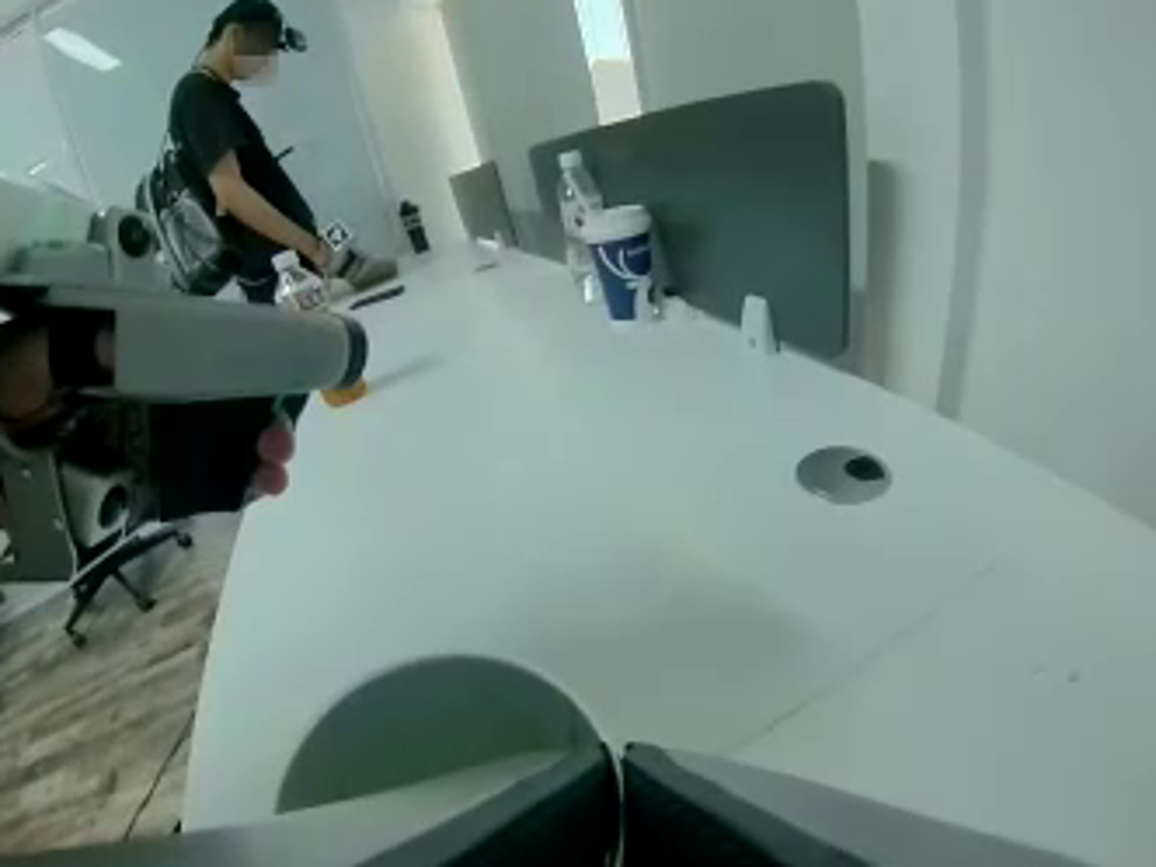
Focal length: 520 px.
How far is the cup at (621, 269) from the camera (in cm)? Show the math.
Physical size: about 14.4 cm
Edge pixels: (614, 206), (627, 321)
Apparent size = sqrt((627 - 614)^2 + (321 - 206)^2) = 116 px
Depth = focal length * physical size / apparent size = 520 * 14.4 / 116 = 64.6 cm
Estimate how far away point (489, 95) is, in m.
1.566
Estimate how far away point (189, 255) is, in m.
1.169
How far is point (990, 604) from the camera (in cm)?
25.0
